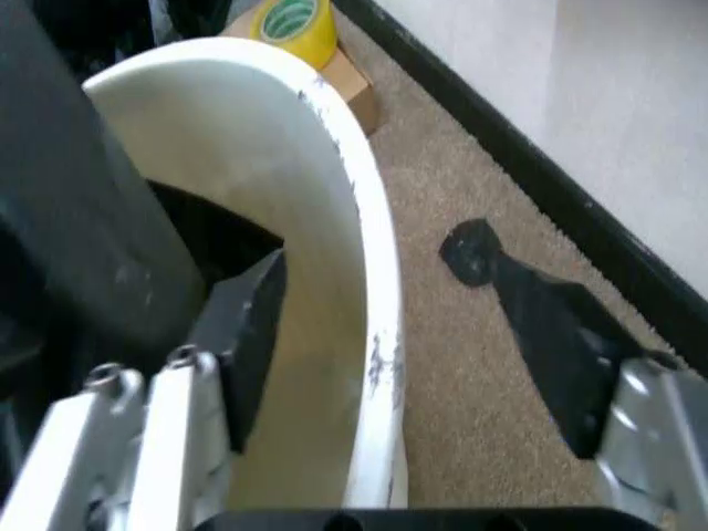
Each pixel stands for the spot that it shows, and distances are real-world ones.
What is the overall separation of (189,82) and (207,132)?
0.021m

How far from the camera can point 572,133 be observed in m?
0.327

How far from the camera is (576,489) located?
11.69 inches

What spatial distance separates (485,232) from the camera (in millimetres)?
406

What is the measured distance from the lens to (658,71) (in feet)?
0.789

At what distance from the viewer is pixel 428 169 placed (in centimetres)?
46.5

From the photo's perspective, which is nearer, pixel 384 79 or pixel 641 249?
pixel 641 249

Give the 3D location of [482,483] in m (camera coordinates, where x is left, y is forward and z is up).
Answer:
(-0.119, 0.316, -0.145)

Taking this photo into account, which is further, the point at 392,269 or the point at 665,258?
the point at 665,258

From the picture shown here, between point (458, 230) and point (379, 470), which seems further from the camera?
point (458, 230)

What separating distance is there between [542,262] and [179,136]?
351 mm

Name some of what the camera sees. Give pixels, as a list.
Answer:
- trash bin (332,221)

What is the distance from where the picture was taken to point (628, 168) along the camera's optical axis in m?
0.291

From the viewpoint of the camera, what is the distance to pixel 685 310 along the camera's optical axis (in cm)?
29.5

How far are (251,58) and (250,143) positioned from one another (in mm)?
39

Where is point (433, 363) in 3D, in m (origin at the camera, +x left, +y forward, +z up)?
(-0.086, 0.369, -0.075)

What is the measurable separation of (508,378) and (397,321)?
30.0 cm

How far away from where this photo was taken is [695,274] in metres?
0.278
